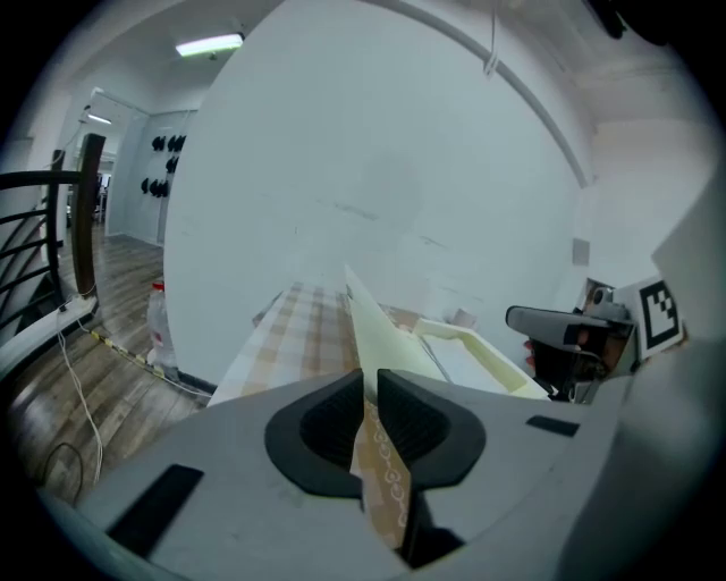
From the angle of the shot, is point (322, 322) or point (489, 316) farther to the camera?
point (489, 316)

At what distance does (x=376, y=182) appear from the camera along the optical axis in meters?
0.505

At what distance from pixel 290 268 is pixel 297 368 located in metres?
0.393

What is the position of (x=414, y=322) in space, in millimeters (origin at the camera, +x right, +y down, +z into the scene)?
(171, 120, 578)

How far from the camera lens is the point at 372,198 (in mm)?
522

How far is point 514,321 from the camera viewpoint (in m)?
0.148

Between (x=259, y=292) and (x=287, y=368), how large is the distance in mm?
430

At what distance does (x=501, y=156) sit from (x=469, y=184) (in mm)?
275

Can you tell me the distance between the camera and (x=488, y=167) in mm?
537

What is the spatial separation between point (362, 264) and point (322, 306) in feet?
0.706

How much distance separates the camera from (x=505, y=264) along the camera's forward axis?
708 mm

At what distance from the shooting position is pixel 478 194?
0.571 metres

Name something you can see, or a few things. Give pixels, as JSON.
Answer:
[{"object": "lid", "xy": [381, 330]}]

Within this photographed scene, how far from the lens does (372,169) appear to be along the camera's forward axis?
48.9 centimetres

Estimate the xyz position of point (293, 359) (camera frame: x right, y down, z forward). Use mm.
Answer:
(-117, 115, 253)

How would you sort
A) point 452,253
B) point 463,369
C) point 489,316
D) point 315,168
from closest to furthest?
1. point 463,369
2. point 315,168
3. point 452,253
4. point 489,316

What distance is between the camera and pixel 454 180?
541 mm

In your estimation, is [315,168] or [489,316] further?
[489,316]
